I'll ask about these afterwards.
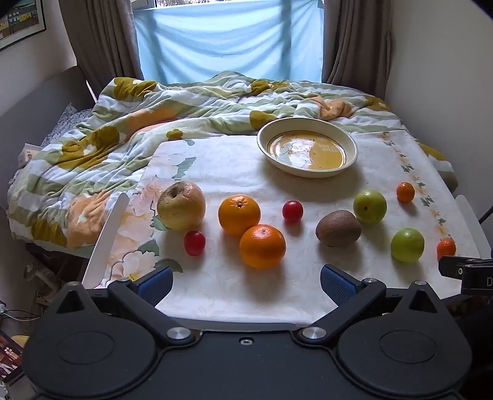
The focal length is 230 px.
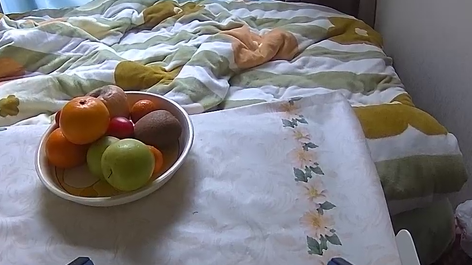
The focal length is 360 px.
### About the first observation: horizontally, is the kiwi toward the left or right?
Right.

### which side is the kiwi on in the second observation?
Left.

